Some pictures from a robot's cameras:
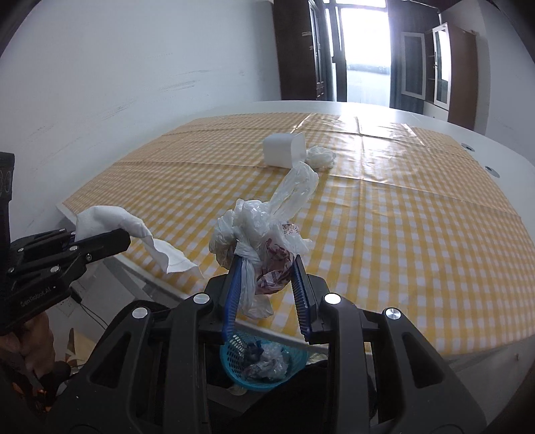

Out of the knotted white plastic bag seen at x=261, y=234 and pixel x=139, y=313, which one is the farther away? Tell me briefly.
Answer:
Farther: the knotted white plastic bag seen at x=261, y=234
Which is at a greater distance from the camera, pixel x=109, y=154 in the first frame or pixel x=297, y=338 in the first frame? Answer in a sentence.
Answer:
The farther one is pixel x=109, y=154 in the first frame.
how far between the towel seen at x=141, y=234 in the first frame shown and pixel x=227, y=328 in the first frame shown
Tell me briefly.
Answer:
approx 4 inches
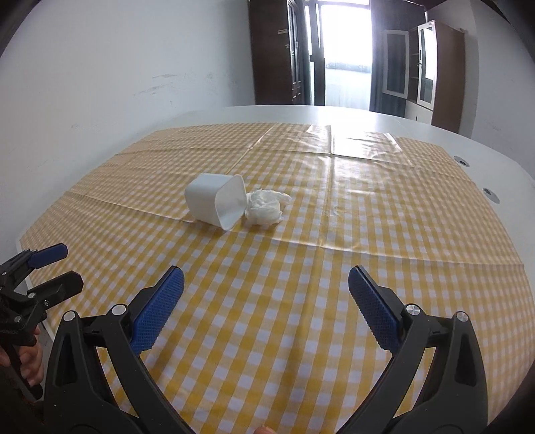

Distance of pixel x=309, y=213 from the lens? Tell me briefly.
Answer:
Roughly 11 inches.
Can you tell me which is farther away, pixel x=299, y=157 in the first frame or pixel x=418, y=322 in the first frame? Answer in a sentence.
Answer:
Pixel x=299, y=157 in the first frame is further away.
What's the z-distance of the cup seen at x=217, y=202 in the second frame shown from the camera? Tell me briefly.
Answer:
About 9 inches.
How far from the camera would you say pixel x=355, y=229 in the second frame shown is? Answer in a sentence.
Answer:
That's 10 inches.
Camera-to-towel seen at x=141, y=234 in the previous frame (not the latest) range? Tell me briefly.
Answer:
Estimated at 5 inches.
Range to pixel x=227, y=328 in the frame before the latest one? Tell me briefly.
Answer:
3 inches.
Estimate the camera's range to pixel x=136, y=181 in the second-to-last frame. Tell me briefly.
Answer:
Roughly 17 inches.
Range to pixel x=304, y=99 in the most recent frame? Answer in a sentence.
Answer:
It's roughly 108 inches from the lens.
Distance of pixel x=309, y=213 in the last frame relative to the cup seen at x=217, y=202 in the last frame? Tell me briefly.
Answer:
~5 inches
